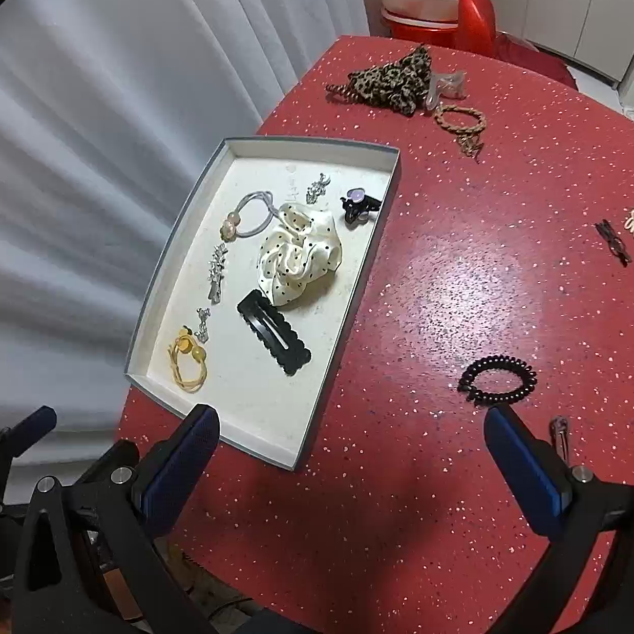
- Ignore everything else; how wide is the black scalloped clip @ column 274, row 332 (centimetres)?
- Something like 2.9 centimetres.
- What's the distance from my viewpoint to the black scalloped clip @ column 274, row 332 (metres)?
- I'd say 0.268 metres.
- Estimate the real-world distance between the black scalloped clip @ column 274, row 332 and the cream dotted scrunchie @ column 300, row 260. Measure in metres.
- The distance is about 0.078 metres.
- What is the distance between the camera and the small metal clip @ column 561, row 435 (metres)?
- 0.219 metres from the camera.
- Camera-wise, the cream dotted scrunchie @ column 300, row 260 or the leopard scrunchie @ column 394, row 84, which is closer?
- That's the cream dotted scrunchie.
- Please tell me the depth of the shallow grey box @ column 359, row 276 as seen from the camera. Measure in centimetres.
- Depth: 24.3 centimetres.
